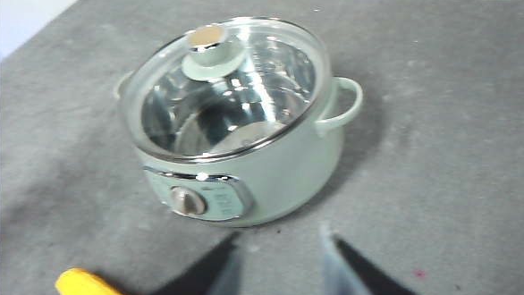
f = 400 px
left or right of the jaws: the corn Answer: Left for the corn.
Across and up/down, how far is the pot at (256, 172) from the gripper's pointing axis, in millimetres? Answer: Go 31 mm to the left and 79 mm down.
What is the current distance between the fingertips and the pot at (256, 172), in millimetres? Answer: Looks like 257 mm.
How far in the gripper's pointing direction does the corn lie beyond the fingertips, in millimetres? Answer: 236 mm ahead.
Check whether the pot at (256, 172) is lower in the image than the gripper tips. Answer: No.
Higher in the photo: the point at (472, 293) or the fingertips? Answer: In the photo, the fingertips appear higher than the point at (472, 293).
